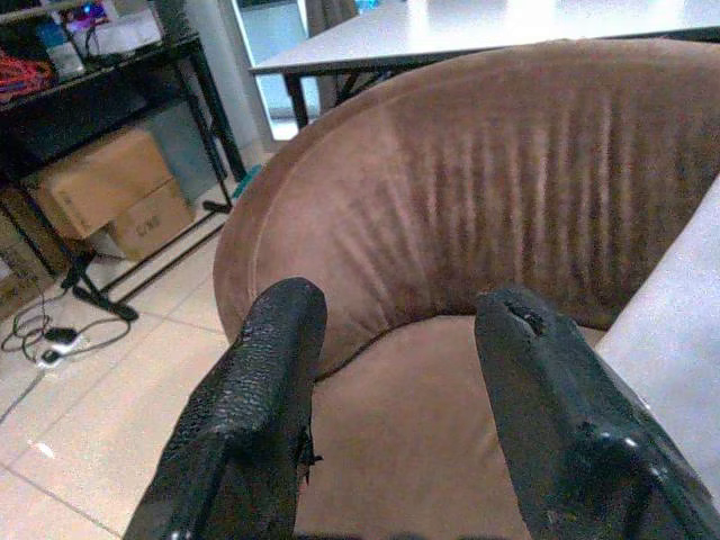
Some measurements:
In this picture, how far from the camera is the surface at (308, 176) (cm)? 66.0cm.
For this image, determine the depth of the surface at (533, 63). (in cm) 65.4cm.
How far from the camera would you say the surface at (231, 252) is (cm)? 62.9cm.
depth from camera for the surface at (56, 367)
(in cm) 141.0cm.
I'd like the distance from the camera to the surface at (246, 376). (in cm) 6.7cm.
Would the surface at (655, 56) be more than 100cm from the camera in this shot? No.
